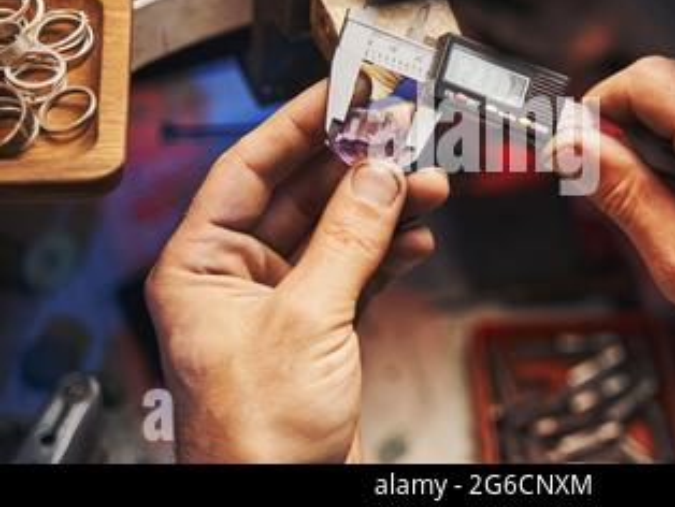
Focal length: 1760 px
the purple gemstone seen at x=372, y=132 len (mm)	31
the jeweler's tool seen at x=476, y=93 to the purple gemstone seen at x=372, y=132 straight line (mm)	41
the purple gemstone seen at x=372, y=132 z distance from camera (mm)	617
